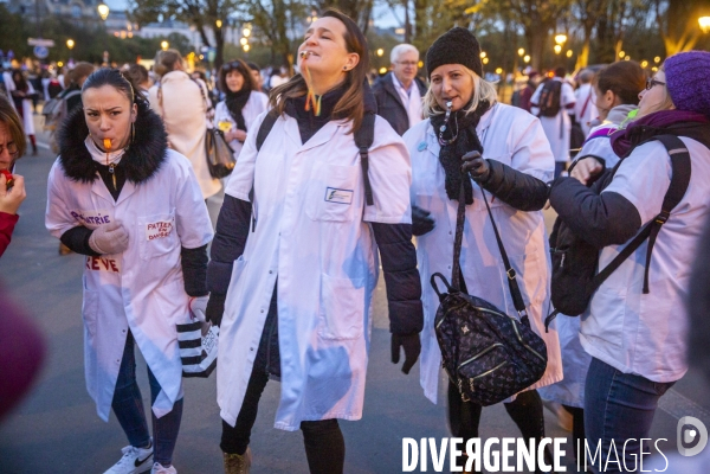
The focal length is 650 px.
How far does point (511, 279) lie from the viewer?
281 cm

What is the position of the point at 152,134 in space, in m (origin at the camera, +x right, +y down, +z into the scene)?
(-0.92, -0.47, 2.95)

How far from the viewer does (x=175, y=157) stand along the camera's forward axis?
3.05m

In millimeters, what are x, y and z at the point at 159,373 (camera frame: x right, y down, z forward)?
(-889, 620, 2939)

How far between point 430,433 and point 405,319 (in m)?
1.42

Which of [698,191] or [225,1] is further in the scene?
[225,1]

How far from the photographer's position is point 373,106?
261 centimetres

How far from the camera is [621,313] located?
2.27 metres

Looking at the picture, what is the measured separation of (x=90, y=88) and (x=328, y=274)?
4.44 ft

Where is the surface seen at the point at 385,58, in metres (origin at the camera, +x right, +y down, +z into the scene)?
(2.67, -15.75, 57.28)

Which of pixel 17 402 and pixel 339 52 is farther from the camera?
pixel 339 52

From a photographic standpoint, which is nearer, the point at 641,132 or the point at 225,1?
the point at 641,132

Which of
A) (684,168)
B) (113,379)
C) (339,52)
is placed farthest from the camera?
(113,379)

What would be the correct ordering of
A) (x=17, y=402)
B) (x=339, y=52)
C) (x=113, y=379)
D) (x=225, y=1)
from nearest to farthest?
1. (x=17, y=402)
2. (x=339, y=52)
3. (x=113, y=379)
4. (x=225, y=1)

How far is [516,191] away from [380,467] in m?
1.62

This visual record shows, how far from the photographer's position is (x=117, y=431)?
3.68 metres

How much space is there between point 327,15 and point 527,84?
39.4 ft

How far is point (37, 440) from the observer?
3.57 metres

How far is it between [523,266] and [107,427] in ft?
8.26

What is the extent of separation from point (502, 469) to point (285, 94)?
217cm

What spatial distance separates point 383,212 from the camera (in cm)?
252

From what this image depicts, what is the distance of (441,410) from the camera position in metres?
3.93

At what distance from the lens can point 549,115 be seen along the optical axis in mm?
10422
